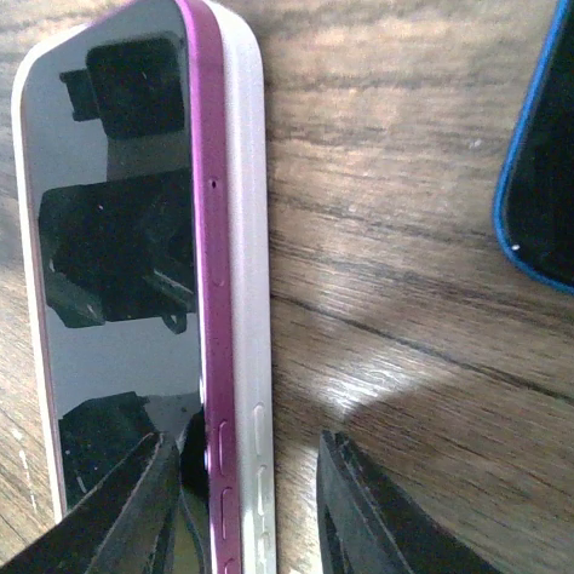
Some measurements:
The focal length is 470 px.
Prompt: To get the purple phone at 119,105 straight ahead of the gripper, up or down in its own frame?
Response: up

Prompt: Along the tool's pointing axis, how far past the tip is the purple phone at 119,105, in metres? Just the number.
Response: 0.030

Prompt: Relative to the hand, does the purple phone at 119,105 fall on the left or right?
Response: left

